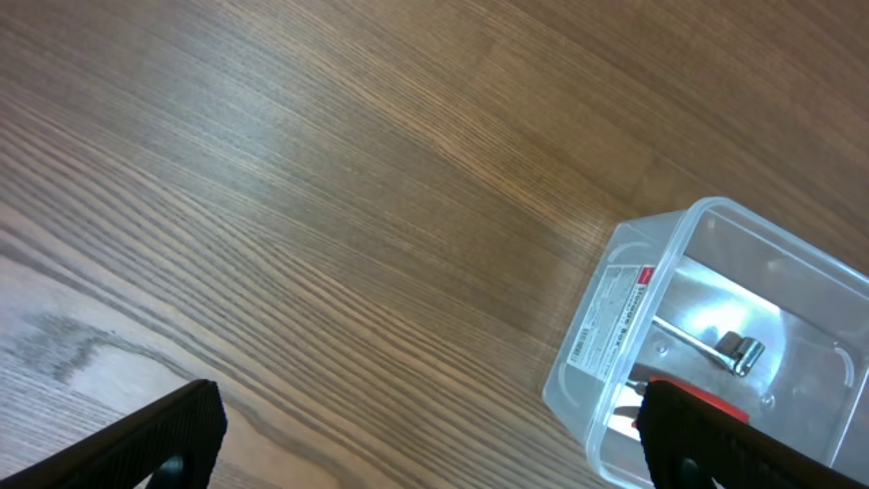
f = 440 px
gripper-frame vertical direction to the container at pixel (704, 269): down
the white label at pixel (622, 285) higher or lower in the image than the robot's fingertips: higher
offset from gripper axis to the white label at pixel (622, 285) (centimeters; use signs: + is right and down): (12.8, 8.4)
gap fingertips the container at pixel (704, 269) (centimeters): 35.9
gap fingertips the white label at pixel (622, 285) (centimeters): 24.1
